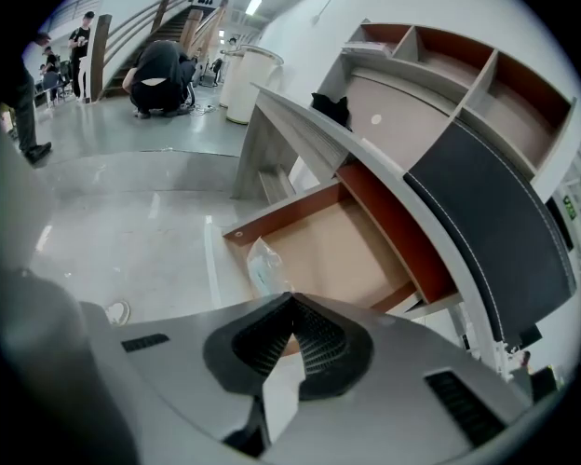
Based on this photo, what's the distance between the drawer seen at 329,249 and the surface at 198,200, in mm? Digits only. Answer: 931
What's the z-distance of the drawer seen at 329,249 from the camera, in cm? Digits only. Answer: 21.9
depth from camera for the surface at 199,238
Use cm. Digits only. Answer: 69.0
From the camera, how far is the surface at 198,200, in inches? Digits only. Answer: 32.5
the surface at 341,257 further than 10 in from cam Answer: no
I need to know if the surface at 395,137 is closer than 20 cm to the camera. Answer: no
